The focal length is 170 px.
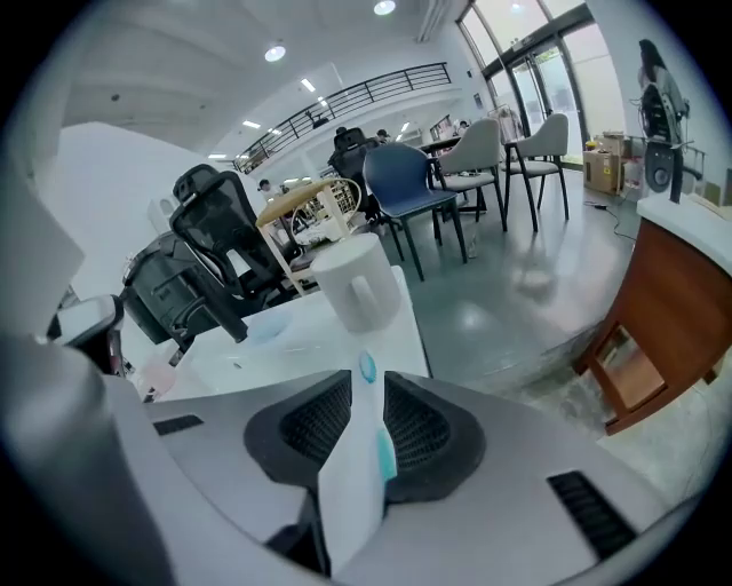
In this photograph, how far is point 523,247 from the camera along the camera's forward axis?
88.6 centimetres

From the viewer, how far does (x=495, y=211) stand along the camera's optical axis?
1.388 meters

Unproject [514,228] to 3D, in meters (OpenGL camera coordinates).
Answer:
(1.139, 0.456, -1.080)

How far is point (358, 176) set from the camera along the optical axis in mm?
1624

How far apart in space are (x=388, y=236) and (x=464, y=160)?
112.7 cm

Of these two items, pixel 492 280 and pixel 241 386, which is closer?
pixel 241 386

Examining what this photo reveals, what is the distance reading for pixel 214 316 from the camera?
0.903ft

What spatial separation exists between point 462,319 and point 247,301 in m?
1.641

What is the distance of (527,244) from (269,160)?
675.1 centimetres

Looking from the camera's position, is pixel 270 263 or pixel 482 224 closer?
pixel 270 263

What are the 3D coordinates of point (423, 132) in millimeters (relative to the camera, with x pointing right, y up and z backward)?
(1945, 5407, -4716)

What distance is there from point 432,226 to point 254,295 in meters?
1.639

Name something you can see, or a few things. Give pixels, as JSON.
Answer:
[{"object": "white-and-teal toothbrush", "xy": [360, 458]}, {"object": "cream cup", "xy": [356, 284]}]

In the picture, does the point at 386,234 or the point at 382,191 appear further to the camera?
the point at 386,234

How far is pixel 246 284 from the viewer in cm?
94.3

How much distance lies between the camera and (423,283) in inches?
39.92

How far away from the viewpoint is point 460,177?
3.194ft

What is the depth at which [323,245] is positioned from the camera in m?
0.882
